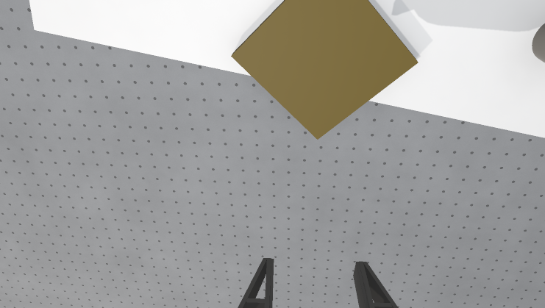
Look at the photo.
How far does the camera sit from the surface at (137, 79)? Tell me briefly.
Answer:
Somewhere near 34.1 cm.
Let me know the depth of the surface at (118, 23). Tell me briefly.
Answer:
Somewhere near 31.5 cm.
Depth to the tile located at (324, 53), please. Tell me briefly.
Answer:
30.0 cm, roughly.
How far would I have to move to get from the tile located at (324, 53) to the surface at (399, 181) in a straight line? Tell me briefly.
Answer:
approx 15.4 cm
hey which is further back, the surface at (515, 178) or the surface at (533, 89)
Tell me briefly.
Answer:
The surface at (515, 178) is more distant.
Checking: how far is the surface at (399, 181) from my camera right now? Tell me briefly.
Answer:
37.1 cm from the camera.
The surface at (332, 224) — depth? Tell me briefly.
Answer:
Looks like 41.0 cm.
